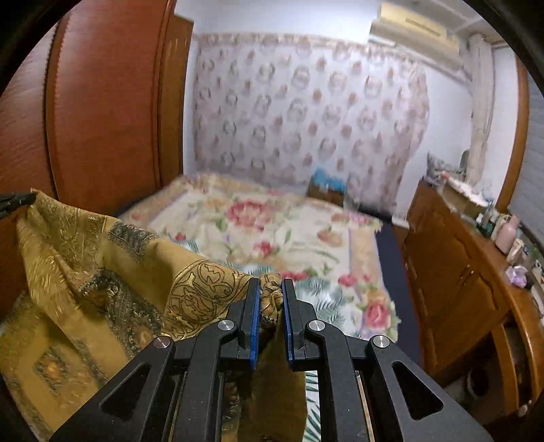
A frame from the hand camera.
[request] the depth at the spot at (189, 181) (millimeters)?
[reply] About 1270 millimeters.
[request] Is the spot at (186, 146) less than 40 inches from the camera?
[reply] No.
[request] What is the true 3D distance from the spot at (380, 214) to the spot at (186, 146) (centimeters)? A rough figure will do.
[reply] About 207 centimeters.
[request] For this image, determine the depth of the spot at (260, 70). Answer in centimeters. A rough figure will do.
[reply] About 148 centimeters.
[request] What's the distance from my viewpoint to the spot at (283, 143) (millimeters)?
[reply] About 1799 millimeters.
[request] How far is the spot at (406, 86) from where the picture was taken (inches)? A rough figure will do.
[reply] About 48 inches.
